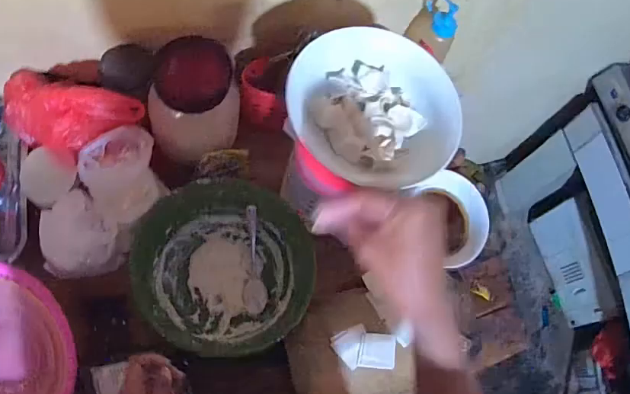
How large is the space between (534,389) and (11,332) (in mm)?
1732

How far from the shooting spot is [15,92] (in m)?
0.556

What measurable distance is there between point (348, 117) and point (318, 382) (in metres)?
0.373

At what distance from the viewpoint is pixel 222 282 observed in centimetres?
66.3

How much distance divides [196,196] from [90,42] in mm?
276

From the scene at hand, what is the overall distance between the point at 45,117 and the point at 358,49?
1.334 ft

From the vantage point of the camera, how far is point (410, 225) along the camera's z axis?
329 millimetres

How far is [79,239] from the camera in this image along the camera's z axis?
538 mm

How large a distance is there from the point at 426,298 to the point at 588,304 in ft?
4.838

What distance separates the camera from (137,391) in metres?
0.444

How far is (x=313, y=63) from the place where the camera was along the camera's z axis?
48.8 cm

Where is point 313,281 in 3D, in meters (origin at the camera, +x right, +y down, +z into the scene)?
(0.000, 0.119, 0.653)

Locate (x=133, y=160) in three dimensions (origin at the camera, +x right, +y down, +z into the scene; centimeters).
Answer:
(-23.8, -4.6, 58.3)

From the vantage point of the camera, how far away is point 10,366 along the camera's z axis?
0.540 meters

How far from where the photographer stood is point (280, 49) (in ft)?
2.370

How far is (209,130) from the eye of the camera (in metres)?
0.642

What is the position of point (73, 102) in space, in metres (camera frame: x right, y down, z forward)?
(-0.308, -0.117, 0.537)
